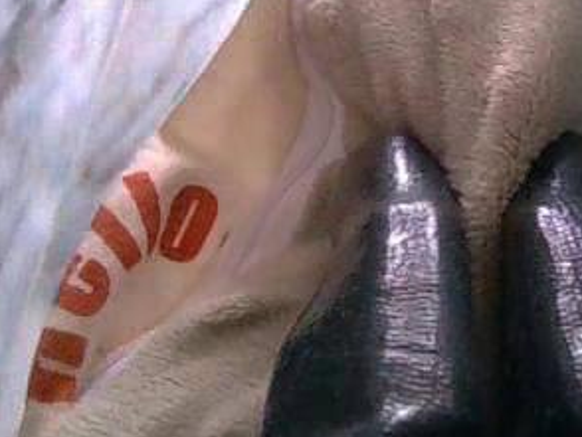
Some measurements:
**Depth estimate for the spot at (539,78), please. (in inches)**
~3.3 inches.

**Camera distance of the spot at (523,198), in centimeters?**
~7.4 centimeters.

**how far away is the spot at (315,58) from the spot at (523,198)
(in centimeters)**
~4.7 centimeters.

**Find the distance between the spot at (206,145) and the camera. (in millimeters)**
~153 millimeters.

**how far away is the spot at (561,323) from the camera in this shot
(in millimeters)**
~62 millimeters.

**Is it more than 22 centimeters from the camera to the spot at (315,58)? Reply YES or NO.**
NO.

